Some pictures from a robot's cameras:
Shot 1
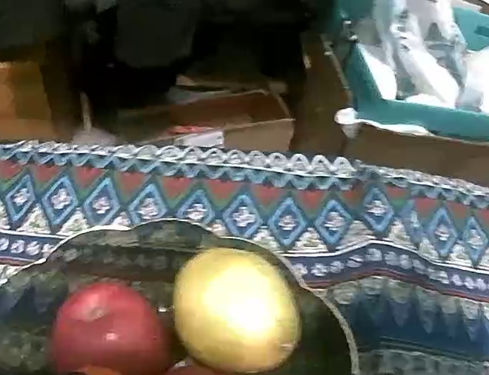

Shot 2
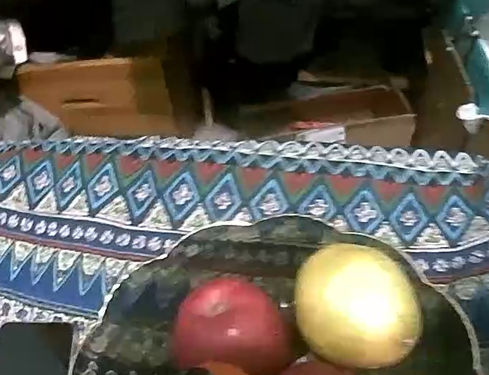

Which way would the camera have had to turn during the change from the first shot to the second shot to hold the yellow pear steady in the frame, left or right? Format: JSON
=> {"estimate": "right"}
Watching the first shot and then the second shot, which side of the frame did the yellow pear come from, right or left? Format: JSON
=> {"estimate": "left"}
